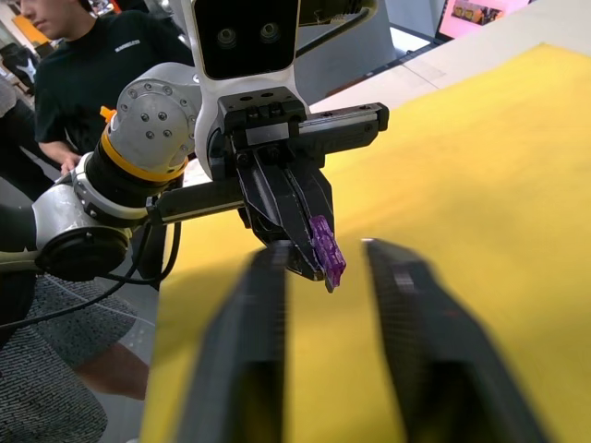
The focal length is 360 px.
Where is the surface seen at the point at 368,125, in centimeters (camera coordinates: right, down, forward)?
(3.7, -4.6, 17.9)

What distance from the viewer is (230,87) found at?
16.9cm

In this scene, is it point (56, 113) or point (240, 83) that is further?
point (56, 113)

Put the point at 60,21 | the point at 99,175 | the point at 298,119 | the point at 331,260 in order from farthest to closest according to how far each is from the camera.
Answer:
the point at 60,21
the point at 99,175
the point at 298,119
the point at 331,260

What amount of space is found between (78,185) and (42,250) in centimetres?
5.9

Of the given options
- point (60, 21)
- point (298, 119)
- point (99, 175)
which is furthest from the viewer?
point (60, 21)

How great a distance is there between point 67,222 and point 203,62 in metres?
0.196

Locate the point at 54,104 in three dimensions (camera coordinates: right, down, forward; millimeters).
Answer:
(-662, -312, 981)

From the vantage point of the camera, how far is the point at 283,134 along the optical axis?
0.521 ft

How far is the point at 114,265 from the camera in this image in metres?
0.305

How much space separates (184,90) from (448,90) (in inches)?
14.17

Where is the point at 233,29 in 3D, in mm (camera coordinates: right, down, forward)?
(-25, -76, 144)

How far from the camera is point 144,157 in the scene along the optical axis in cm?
25.3

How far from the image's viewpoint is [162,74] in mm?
235

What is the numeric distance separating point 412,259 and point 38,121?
1.208 m

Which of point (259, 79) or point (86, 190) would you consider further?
point (86, 190)

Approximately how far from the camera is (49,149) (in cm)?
100.2

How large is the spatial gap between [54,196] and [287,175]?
237 millimetres

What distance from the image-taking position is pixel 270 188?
0.133 metres

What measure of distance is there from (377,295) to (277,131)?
0.093 m

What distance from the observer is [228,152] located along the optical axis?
0.535ft

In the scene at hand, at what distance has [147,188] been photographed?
0.278 meters

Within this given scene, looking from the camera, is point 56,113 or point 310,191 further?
point 56,113
